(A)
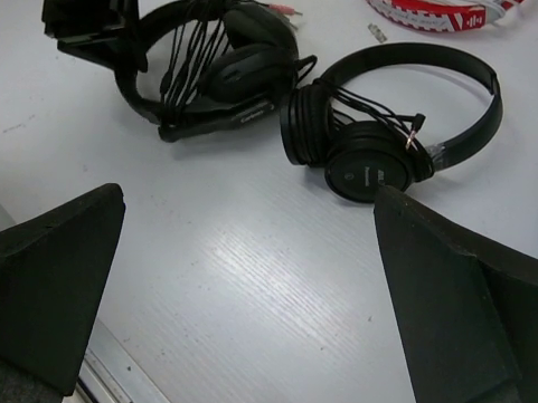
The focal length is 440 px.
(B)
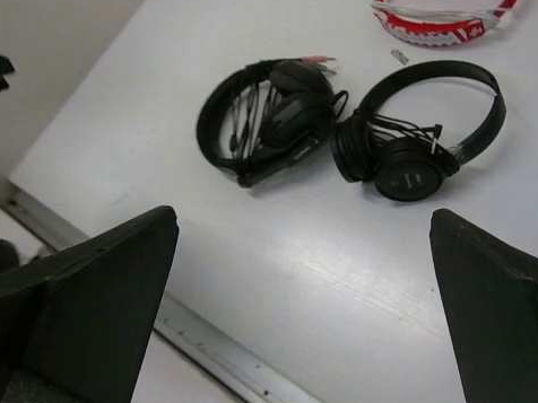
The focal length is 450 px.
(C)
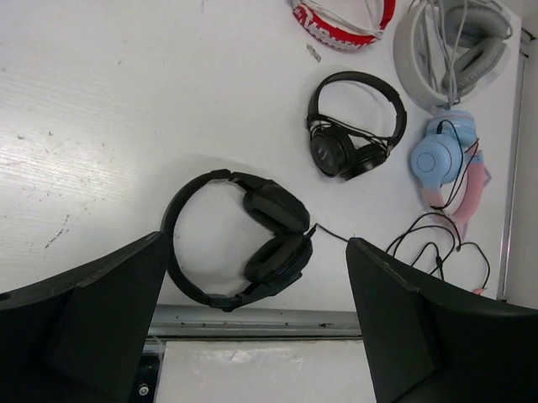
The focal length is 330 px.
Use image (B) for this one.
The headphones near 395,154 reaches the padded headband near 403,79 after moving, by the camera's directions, 0.026 metres to the right, 0.090 metres up and 0.098 metres forward.
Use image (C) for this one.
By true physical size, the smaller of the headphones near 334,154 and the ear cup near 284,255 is the ear cup.
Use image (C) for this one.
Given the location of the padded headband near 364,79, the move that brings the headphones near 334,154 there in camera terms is 0.062 metres to the right, 0.129 metres up and 0.076 metres forward.
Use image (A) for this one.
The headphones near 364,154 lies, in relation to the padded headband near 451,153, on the left side of it in the image.
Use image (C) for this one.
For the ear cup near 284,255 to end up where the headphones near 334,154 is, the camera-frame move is 0.068 metres to the right, 0.126 metres up and 0.040 metres forward.
